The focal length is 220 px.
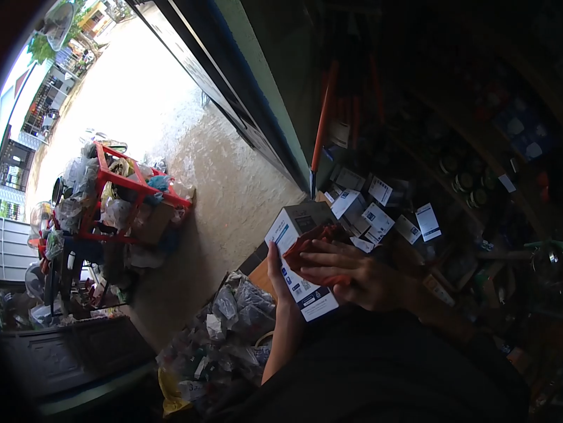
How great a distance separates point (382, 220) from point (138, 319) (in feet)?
7.777

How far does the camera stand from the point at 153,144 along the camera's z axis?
1.943 metres

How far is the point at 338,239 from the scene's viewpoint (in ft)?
1.094

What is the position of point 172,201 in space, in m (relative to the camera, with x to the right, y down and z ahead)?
(-0.828, -0.075, 1.481)

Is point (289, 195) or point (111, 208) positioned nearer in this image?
point (111, 208)

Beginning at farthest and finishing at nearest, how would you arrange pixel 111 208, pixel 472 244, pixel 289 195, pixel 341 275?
1. pixel 289 195
2. pixel 111 208
3. pixel 472 244
4. pixel 341 275

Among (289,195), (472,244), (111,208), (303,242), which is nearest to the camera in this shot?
(303,242)

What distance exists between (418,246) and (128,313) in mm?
2720

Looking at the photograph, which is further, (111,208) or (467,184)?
(111,208)

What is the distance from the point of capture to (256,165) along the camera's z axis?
1621mm

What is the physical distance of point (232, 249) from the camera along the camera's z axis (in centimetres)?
156.5

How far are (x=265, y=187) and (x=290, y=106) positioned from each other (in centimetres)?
111.0

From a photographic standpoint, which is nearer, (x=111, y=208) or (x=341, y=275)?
(x=341, y=275)

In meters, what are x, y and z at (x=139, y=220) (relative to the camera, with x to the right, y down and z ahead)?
(-1.134, 0.065, 1.440)

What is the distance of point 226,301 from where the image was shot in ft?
4.054

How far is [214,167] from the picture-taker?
170.0 cm

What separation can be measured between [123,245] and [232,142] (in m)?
1.287

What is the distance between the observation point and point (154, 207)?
51.52 inches

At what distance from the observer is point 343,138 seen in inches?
22.63

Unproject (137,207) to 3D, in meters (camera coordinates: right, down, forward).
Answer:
(-0.964, -0.032, 1.199)

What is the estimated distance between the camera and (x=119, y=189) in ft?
3.432

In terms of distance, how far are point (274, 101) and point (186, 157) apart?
61.53 inches

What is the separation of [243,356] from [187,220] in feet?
3.587
